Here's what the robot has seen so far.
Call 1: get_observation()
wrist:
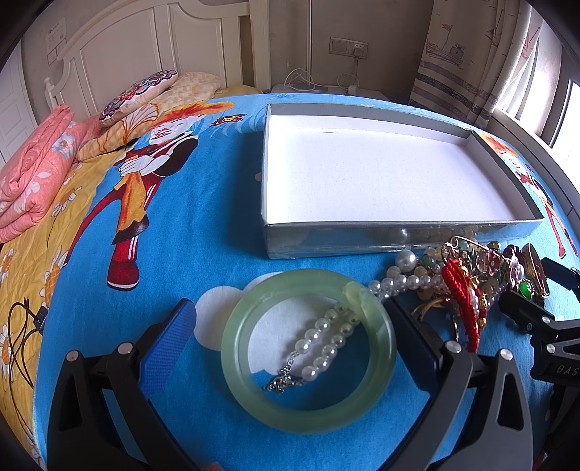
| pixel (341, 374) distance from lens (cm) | 9.3 |
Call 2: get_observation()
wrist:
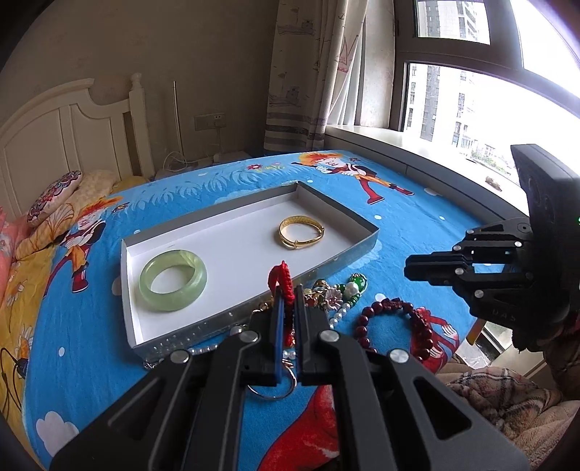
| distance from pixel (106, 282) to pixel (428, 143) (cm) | 103.3 |
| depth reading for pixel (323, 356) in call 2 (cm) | 7.1 |
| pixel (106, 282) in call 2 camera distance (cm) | 21.4 |
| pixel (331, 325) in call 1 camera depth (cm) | 10.5 |
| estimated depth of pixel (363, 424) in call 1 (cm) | 7.6 |
